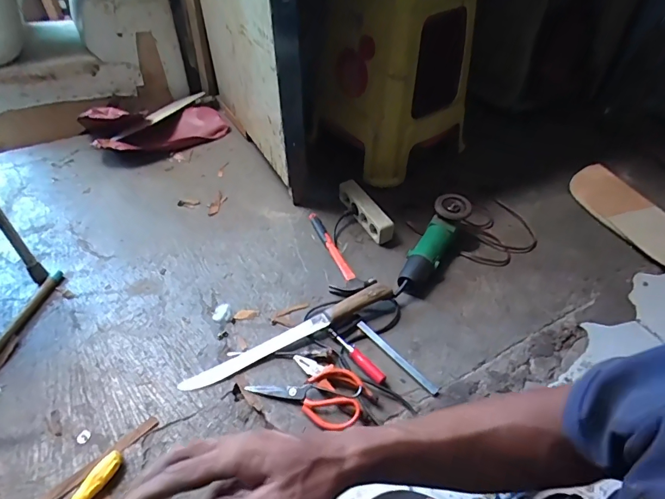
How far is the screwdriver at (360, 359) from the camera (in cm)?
80.7
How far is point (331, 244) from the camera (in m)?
0.987
